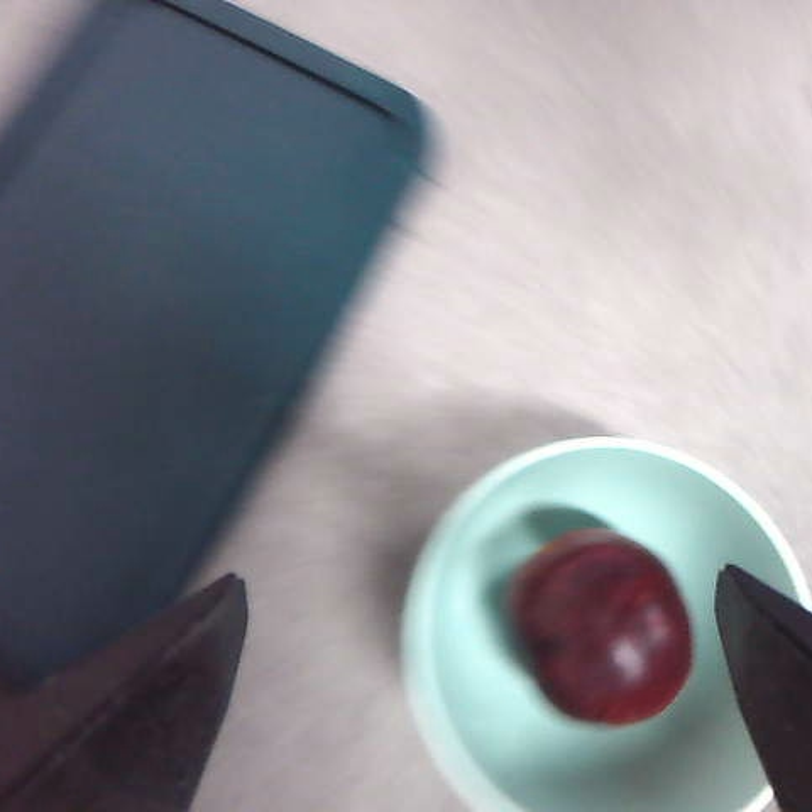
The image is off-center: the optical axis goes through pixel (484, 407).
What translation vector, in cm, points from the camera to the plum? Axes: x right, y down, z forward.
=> 3.3, 6.1, 22.6
